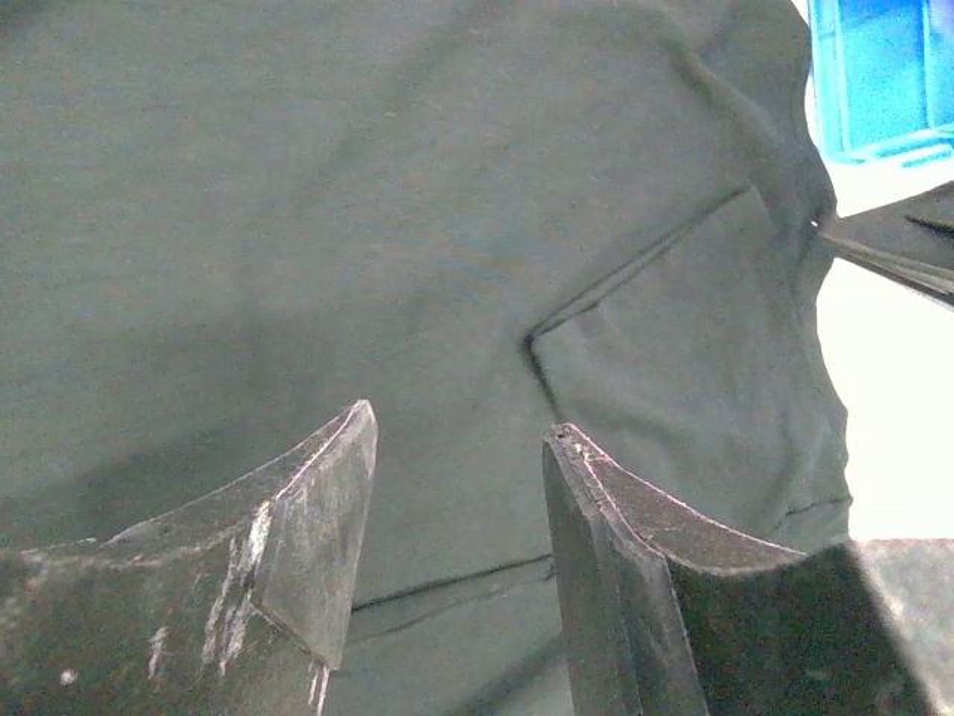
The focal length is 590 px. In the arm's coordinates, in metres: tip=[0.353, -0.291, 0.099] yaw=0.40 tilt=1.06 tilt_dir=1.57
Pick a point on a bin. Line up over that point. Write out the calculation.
Bin: at (887, 76)
Going straight down, the gripper lands at: (345, 427)
Gap right in the image ≈ 0.350 m
Gap up in the image ≈ 0.219 m
Image right, in the arm's axes = (cos(yaw), sin(yaw)) = (cos(0.40), sin(0.40)) = (0.921, 0.389)
Image up, in the arm's axes = (-sin(yaw), cos(yaw)) = (-0.389, 0.921)
Move = gap right * image right + gap up * image up = 0.350 * (0.921, 0.389) + 0.219 * (-0.389, 0.921) = (0.237, 0.338) m
Goal = tip + move = (0.353, -0.291) + (0.237, 0.338) = (0.590, 0.047) m
Distance to move = sqrt(0.237^2 + 0.338^2) = 0.413 m
Lined up before moving (within 0.02 m)? 0.413 >= 0.02, so no
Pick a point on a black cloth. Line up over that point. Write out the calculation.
Black cloth: at (374, 224)
Going straight down, the gripper lands at: (345, 427)
Gap right in the image ≈ 0.010 m
Gap up in the image ≈ 0.076 m
Image right, in the arm's axes = (cos(yaw), sin(yaw)) = (cos(0.40), sin(0.40)) = (0.921, 0.389)
Image up, in the arm's axes = (-sin(yaw), cos(yaw)) = (-0.389, 0.921)
Move = gap right * image right + gap up * image up = 0.010 * (0.921, 0.389) + 0.076 * (-0.389, 0.921) = (-0.020, 0.074) m
Goal = tip + move = (0.353, -0.291) + (-0.020, 0.074) = (0.333, -0.217) m
Distance to move = sqrt((-0.020)^2 + 0.074^2) = 0.077 m
Lined up before moving (within 0.02 m)? 0.077 >= 0.02, so no
